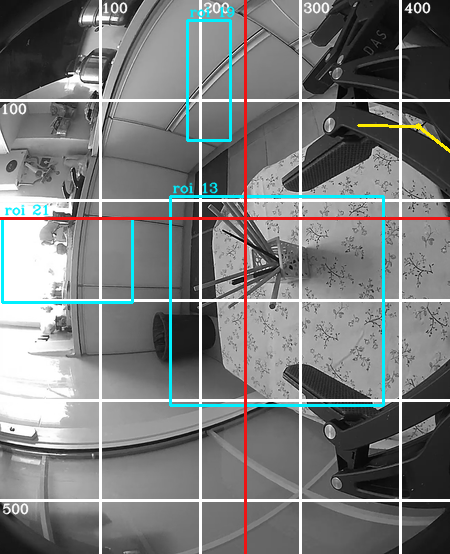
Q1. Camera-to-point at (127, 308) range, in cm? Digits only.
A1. 114.4

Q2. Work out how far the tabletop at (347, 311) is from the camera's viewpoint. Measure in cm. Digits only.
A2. 34.6

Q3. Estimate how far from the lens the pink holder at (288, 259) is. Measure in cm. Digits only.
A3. 38.2

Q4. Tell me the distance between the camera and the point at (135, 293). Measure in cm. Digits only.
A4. 117.8

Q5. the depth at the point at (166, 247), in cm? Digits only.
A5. 130.3

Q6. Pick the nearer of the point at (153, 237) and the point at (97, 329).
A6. point at (97, 329)

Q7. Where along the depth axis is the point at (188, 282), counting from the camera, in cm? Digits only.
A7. 140.2

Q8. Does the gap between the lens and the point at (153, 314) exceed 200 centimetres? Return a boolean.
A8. False

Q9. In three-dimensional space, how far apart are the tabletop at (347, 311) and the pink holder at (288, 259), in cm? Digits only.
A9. 14.9

